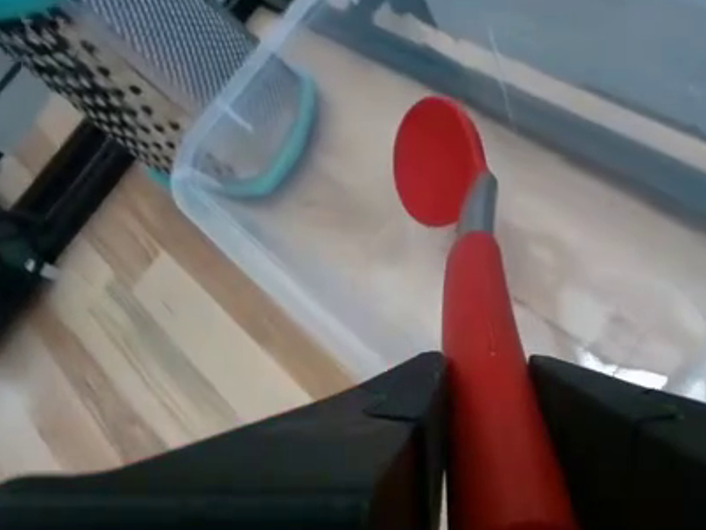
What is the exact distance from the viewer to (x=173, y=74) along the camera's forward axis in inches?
14.47

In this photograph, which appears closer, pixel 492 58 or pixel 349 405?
pixel 349 405

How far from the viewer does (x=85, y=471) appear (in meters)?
0.457

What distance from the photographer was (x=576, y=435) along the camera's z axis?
0.075m

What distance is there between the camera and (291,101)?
45.7 centimetres

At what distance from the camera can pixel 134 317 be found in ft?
1.615

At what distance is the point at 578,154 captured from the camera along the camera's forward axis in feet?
1.163

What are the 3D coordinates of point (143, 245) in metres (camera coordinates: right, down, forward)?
(-0.177, -0.016, 0.519)

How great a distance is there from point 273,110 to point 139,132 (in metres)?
0.095

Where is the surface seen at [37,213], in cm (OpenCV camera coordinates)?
(-28.9, -4.7, 57.2)

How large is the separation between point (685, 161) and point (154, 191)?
434mm

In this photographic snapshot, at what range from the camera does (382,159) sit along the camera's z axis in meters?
0.428

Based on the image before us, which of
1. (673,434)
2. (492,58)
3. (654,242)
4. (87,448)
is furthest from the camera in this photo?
(87,448)

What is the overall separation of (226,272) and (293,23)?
0.197 metres

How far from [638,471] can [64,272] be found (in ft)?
1.892

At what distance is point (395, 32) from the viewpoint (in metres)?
0.467

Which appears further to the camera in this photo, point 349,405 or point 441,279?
point 441,279
